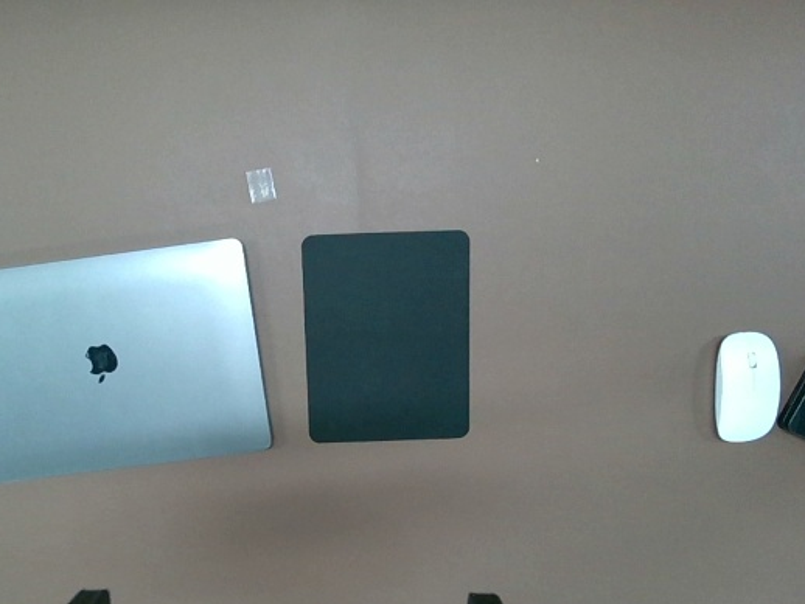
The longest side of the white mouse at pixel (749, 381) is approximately 11.1 cm.
